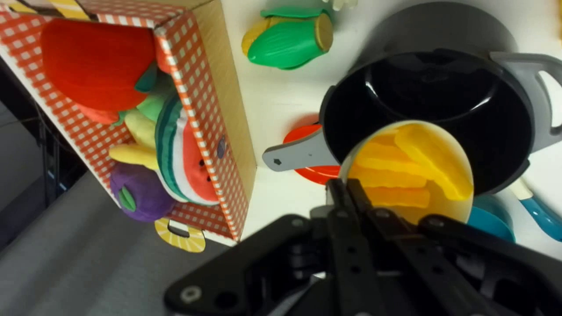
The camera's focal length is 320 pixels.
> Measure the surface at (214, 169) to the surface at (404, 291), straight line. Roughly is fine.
224 millimetres
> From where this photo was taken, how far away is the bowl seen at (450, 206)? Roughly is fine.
179 millimetres
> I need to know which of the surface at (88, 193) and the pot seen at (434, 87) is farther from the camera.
The surface at (88, 193)
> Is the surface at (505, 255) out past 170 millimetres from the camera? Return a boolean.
False
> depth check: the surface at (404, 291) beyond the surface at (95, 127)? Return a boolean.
False
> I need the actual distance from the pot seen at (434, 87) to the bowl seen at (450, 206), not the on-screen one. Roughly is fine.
107 millimetres
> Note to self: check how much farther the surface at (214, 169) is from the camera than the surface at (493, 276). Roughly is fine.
189 millimetres
